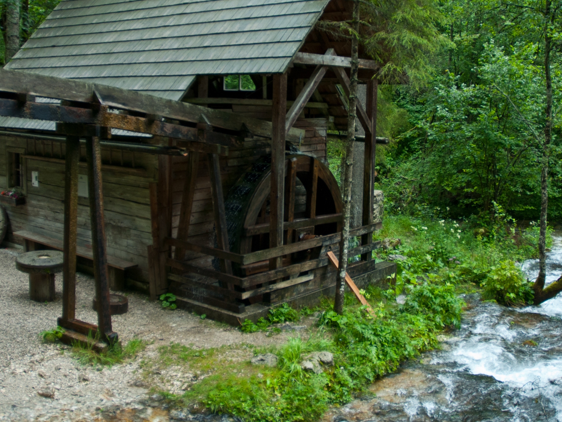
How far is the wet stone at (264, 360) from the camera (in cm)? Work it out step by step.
Edge pixels: (251, 358), (277, 362)
Actual size ≈ 28.2 cm
Apparent size = sqrt((277 - 251)^2 + (362 - 358)^2) = 26 px
Focal length ≈ 560 px
Distance from the camera = focal length * actual size / apparent size = 560 * 28.2 / 26 = 607.4 cm
